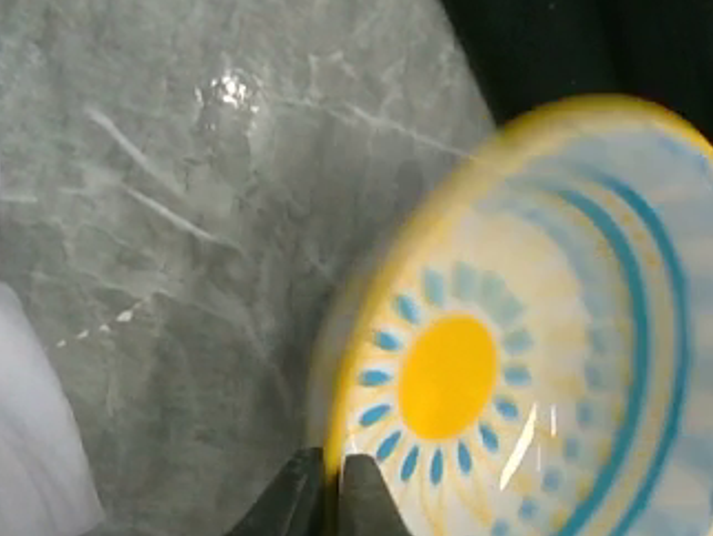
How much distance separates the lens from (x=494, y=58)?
0.216 metres

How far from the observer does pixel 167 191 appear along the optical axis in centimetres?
17.5

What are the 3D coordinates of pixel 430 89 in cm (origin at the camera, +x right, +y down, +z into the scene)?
(1.8, -4.2, 21.3)

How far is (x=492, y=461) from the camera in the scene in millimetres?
203

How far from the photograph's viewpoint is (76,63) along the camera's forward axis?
6.44 inches

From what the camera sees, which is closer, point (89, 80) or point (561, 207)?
point (89, 80)

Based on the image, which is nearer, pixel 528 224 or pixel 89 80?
pixel 89 80

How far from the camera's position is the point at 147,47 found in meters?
0.171

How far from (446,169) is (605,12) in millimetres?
57

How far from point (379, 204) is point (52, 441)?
0.105 meters

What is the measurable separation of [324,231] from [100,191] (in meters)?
0.051

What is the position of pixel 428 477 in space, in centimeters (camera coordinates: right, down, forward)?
(1.7, 4.8, 19.7)

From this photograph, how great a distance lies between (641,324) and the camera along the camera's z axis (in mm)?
206

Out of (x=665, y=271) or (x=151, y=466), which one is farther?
(x=665, y=271)

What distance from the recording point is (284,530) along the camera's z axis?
4.09 inches

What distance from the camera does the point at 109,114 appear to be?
0.550 ft

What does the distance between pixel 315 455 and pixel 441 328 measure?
0.202 feet

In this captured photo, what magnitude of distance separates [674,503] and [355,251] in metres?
0.095

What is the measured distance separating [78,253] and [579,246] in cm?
10.7

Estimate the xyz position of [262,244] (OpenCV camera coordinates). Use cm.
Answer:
(-2.0, -0.5, 18.8)

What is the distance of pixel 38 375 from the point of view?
4.92 inches
